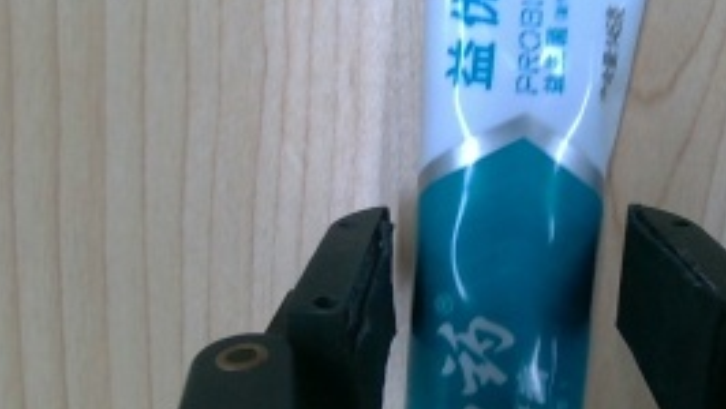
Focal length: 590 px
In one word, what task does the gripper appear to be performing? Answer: Grasping
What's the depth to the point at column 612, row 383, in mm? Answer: It's about 113 mm away.
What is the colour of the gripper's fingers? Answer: Black
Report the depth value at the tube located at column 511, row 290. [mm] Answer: It's roughly 94 mm from the lens.
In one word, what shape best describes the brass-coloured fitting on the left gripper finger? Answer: Round
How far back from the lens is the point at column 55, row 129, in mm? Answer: 137 mm, roughly.
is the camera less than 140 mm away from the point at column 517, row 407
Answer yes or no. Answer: yes
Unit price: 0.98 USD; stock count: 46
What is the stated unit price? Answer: The stated unit price is 0.98 USD.
